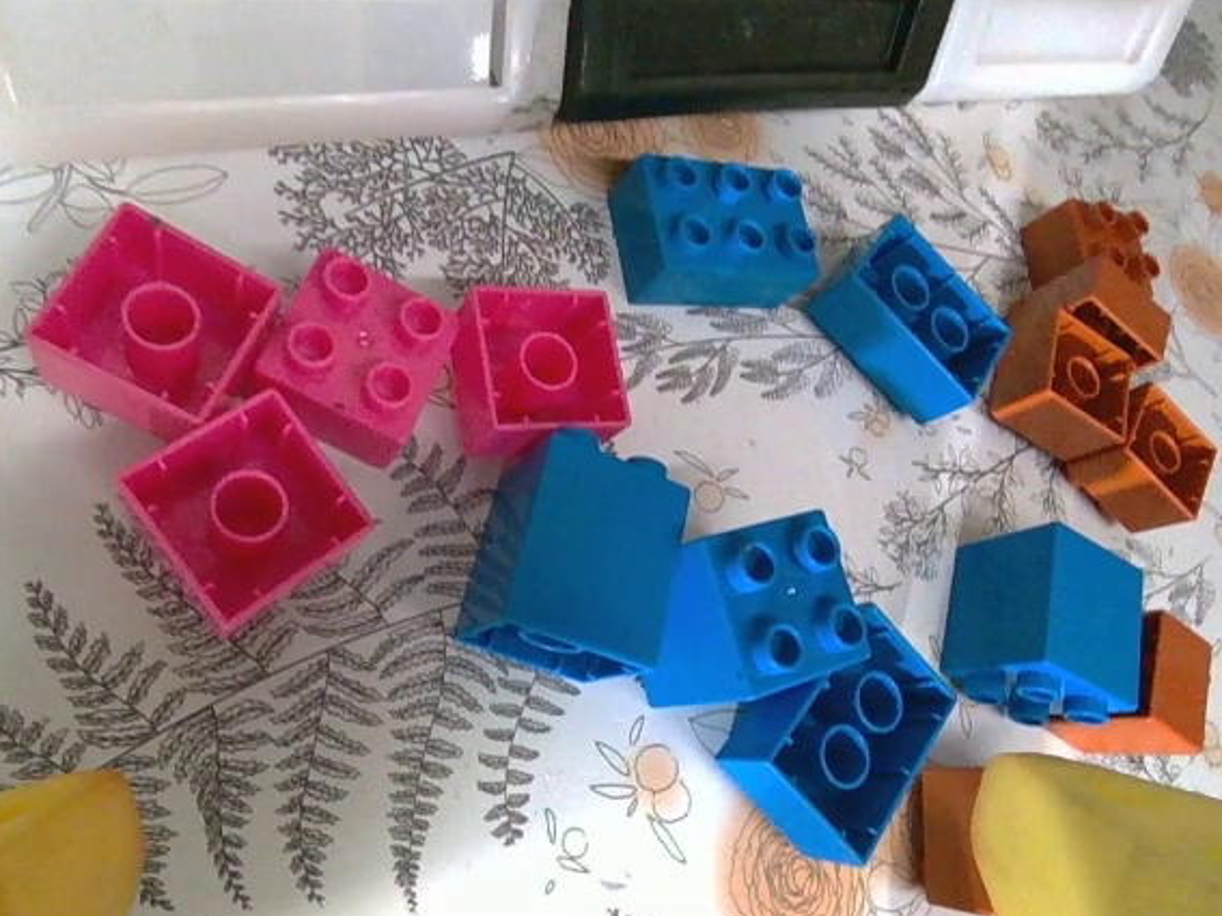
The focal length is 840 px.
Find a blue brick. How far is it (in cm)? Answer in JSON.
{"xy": [712, 233], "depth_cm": 20.1}
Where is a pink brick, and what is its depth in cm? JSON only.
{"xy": [356, 352], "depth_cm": 16.3}
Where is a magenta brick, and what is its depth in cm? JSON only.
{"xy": [156, 324], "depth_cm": 15.4}
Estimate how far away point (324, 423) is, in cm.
16.5
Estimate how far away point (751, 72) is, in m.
0.207
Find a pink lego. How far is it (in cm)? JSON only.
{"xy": [535, 356], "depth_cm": 18.0}
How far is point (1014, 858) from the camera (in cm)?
8.7
